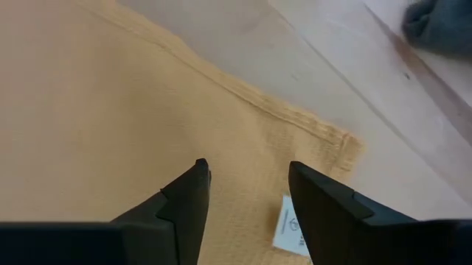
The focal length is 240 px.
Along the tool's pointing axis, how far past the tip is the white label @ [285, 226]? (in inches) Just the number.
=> 0.9
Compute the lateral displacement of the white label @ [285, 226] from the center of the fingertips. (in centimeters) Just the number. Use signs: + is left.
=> -2.1
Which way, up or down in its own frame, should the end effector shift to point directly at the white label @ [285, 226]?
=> down
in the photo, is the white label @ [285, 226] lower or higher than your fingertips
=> lower
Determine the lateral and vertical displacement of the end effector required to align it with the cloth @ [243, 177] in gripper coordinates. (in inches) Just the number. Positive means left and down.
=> 0.2, 0.9
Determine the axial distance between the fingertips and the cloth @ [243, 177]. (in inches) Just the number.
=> 1.4
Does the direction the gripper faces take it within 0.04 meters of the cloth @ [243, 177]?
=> yep
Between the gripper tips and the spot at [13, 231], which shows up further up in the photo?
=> the gripper tips
